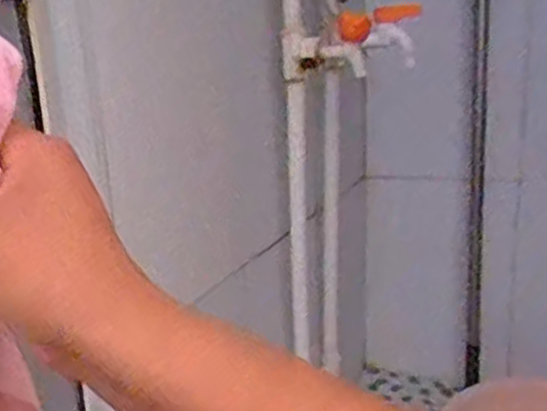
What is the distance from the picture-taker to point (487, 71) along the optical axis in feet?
4.749

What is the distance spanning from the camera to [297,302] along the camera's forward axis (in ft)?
3.916

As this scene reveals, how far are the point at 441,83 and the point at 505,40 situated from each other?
0.287 metres

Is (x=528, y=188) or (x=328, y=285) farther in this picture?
(x=528, y=188)

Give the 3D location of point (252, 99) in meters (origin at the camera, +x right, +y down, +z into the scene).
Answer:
(-0.033, -0.153, 1.132)

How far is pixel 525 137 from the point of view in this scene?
1420mm

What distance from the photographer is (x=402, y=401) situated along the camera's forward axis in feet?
5.265

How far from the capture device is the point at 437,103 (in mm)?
1719

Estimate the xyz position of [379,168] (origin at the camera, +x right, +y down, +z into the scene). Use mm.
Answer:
(216, -73, 1598)

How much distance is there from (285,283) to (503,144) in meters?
0.532

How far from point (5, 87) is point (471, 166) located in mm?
1370

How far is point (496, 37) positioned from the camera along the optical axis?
140.9 cm

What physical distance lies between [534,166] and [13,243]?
1263mm

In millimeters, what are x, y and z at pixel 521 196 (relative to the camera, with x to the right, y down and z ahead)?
(459, -12, 1466)

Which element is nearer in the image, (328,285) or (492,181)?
(328,285)

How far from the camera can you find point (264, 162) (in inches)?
45.30

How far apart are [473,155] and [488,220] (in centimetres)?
13.2

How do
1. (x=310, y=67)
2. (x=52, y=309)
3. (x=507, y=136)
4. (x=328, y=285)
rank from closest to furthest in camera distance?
(x=52, y=309)
(x=310, y=67)
(x=328, y=285)
(x=507, y=136)

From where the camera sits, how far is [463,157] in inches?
62.47

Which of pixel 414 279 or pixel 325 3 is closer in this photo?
pixel 325 3

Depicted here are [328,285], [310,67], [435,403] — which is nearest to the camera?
[310,67]

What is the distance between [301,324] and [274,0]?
1.606 feet

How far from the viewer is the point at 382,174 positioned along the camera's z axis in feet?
5.253
